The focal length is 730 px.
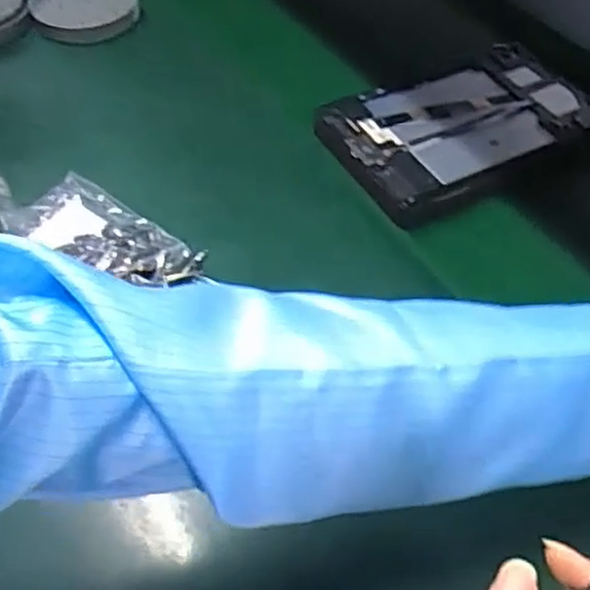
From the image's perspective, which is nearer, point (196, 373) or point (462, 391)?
point (196, 373)

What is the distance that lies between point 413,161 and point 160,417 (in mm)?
422

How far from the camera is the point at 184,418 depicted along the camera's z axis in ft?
0.886

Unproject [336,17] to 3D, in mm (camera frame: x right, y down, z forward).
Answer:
(55, -361, 932)

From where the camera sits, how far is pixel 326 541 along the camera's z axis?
0.453 meters

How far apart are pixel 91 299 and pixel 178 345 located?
0.120 feet

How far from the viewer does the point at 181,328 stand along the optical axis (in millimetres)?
288

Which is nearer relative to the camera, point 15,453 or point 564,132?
point 15,453

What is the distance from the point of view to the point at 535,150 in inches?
25.07

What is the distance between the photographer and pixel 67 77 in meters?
0.754

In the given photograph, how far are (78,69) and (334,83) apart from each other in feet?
0.908

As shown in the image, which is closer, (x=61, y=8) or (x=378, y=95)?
(x=378, y=95)

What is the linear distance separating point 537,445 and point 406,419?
0.072 metres

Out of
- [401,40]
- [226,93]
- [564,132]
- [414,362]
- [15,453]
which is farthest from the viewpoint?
[401,40]

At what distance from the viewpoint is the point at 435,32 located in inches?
34.61

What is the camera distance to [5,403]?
0.252 metres

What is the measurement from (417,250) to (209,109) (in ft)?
0.892

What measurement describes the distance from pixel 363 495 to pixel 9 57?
0.647m

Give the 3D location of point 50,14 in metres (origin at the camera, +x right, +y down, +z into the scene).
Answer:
(-0.275, -0.315, 0.812)

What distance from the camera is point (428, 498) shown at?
338 millimetres

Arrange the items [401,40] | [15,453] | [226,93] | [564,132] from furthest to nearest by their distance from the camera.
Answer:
[401,40] > [226,93] > [564,132] > [15,453]

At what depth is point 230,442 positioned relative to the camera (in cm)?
27.5

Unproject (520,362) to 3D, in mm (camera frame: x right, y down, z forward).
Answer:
(96, 29, 310)
